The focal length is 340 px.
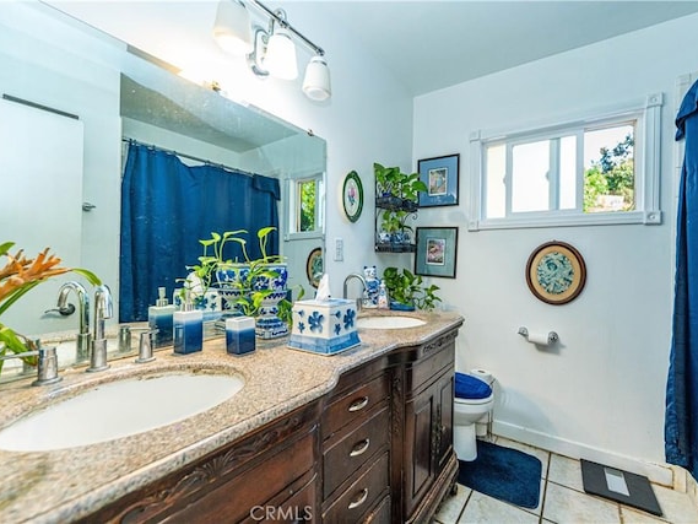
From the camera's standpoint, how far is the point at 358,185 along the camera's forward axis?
1.93 metres

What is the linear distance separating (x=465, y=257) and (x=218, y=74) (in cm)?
173

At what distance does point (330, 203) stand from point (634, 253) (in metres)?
1.64

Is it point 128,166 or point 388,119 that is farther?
point 388,119

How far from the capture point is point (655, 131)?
168cm

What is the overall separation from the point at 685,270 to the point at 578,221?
0.57 meters

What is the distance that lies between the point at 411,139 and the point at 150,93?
180cm

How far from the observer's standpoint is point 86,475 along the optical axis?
1.46 ft

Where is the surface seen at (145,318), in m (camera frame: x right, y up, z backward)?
(-0.64, -0.18, -1.08)

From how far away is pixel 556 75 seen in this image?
1.96 m

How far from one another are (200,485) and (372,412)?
626 mm

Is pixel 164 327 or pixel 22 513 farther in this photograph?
pixel 164 327

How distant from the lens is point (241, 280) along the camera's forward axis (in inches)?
47.4

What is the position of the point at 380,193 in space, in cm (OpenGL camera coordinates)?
(20, 43, -208)

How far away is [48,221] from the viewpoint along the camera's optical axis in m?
0.89

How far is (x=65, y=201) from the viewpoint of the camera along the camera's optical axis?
0.92 m

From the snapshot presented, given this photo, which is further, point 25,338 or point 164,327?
point 164,327

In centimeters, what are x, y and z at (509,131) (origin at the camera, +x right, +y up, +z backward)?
(102, 82, -209)

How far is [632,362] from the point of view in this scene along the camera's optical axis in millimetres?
1733

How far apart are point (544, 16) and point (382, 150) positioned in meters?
1.05

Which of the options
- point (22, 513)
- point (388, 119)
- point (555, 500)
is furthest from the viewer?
point (388, 119)

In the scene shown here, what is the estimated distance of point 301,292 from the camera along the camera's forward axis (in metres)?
1.56

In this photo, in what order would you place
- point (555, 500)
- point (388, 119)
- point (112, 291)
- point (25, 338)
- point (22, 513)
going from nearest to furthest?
point (22, 513) < point (25, 338) < point (112, 291) < point (555, 500) < point (388, 119)
